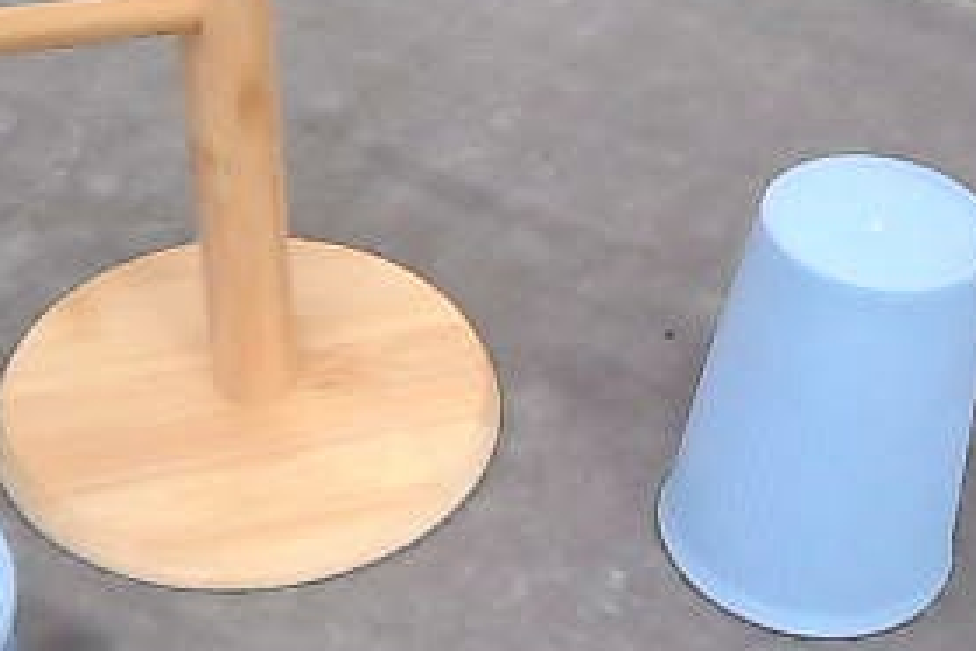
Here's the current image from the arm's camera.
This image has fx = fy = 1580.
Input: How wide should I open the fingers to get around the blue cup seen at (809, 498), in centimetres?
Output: 6.6 cm
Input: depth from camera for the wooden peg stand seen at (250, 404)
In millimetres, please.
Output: 461 mm
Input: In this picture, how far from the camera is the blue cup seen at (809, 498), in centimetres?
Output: 39.8 cm
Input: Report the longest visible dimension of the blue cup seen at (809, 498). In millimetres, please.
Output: 127 mm
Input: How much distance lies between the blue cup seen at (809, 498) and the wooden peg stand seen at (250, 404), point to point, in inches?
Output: 6.5 in
